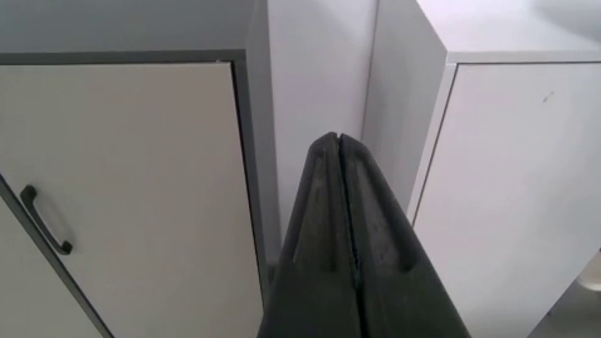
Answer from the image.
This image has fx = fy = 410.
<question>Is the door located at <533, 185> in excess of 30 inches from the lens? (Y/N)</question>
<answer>N</answer>
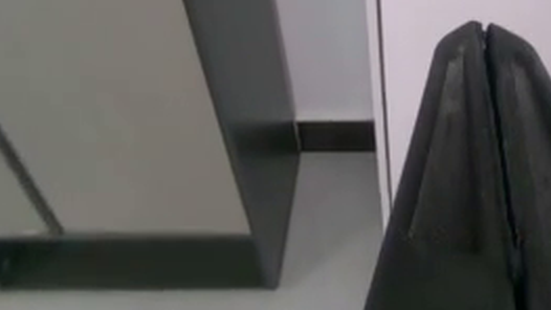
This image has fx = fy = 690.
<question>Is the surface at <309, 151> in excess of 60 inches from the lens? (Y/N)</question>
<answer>N</answer>
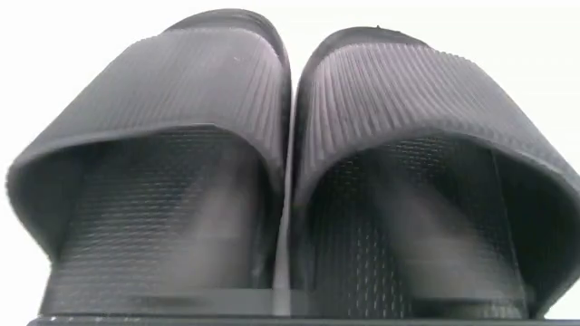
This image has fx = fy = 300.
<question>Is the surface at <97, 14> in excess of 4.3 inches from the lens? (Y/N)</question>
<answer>Y</answer>
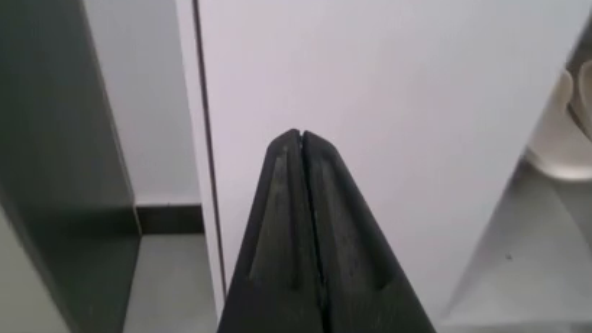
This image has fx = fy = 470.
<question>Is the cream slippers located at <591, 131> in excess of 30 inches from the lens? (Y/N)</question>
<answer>N</answer>
